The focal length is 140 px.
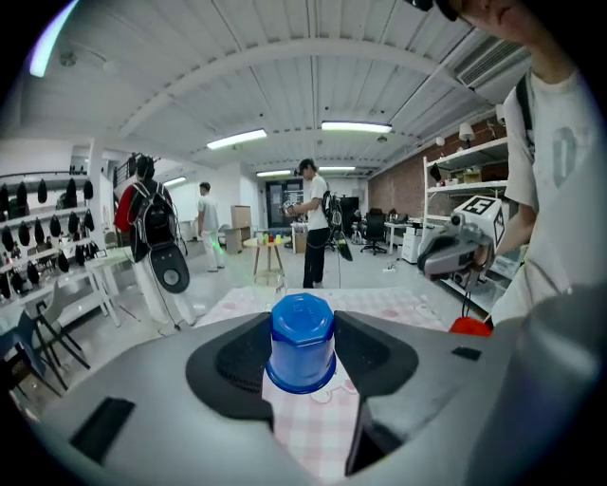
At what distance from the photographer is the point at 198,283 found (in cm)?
215.1

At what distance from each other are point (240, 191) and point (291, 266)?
3.158 m

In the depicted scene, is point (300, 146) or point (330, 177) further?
point (330, 177)

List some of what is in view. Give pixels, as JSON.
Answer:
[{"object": "blue cup", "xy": [301, 344]}]

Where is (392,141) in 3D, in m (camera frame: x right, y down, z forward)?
(2.367, -2.662, 2.938)

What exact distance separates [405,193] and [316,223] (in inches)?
138.69

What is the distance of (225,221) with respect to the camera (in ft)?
14.724

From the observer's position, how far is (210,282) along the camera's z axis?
7.236ft

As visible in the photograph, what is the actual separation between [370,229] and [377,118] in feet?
8.554

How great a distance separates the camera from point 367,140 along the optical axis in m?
3.081

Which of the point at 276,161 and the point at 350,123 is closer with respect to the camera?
the point at 350,123

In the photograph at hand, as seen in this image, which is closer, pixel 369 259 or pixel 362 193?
pixel 369 259

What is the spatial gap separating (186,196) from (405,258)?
6.802 meters

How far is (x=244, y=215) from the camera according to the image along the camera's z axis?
13.048ft

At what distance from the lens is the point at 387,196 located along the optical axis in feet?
14.550

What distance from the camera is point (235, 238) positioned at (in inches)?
149.17

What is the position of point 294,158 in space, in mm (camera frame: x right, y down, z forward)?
(-255, -2946, 4593)

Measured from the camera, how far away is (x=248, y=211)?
420.5cm
